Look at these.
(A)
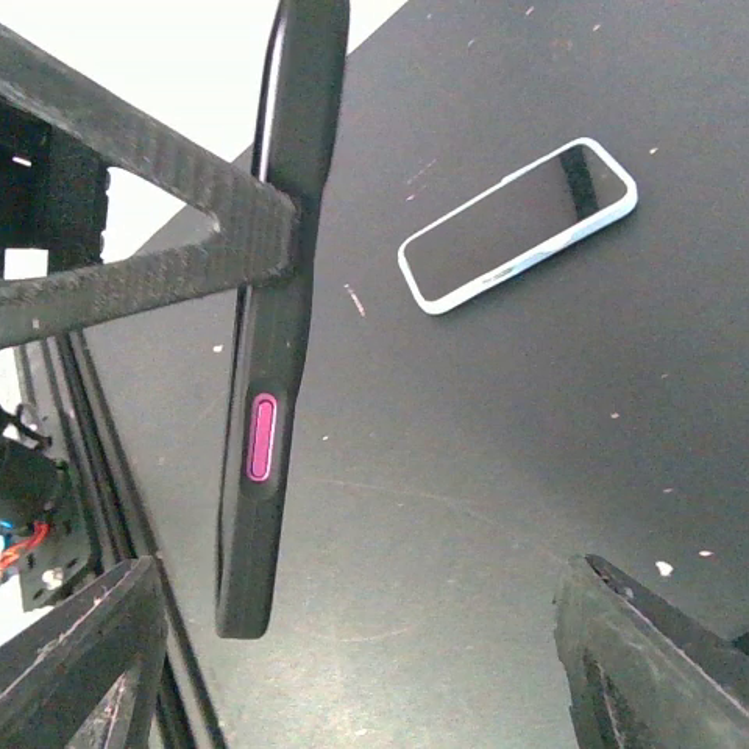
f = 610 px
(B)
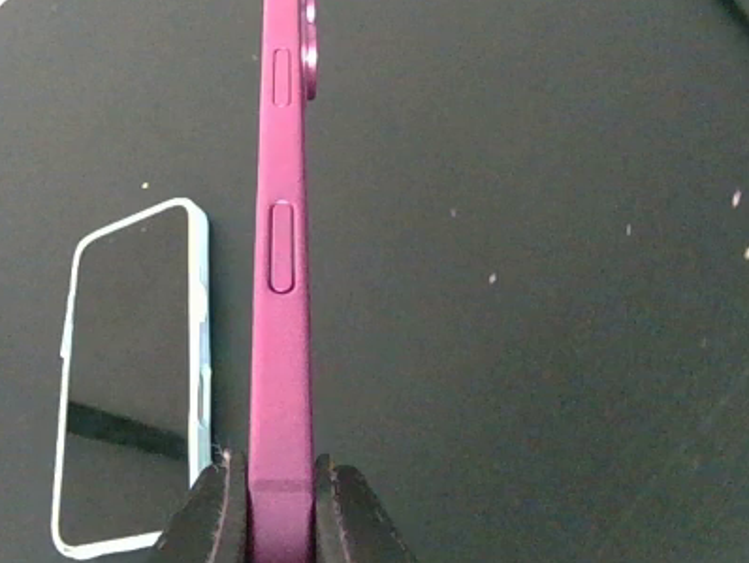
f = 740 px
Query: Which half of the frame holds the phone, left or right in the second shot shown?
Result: Left
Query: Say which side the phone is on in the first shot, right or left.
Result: Right
